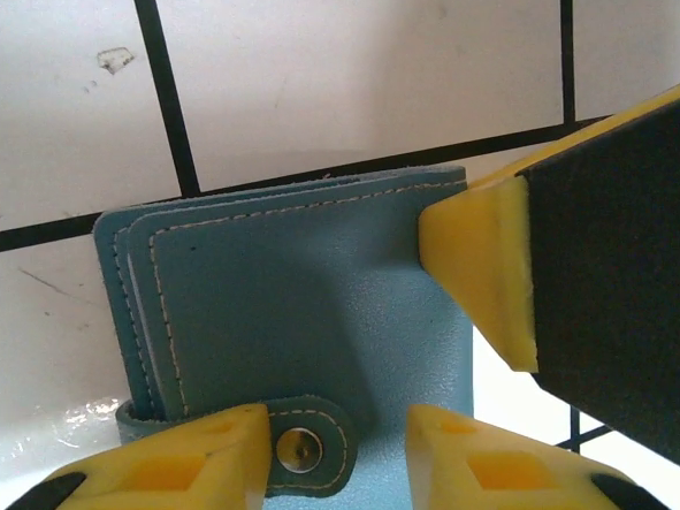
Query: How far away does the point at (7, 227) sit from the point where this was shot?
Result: approx. 0.087 m
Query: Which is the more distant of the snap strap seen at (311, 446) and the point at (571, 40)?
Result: the point at (571, 40)
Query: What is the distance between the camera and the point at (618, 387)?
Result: approx. 0.061 m
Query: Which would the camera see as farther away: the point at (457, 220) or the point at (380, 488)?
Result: the point at (380, 488)
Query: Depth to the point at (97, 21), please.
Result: approx. 0.085 m
